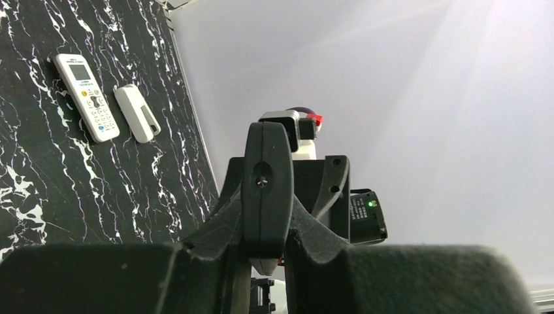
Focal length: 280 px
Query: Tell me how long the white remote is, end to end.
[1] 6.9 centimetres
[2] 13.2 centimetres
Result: 2
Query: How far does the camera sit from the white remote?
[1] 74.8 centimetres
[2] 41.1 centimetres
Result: 2
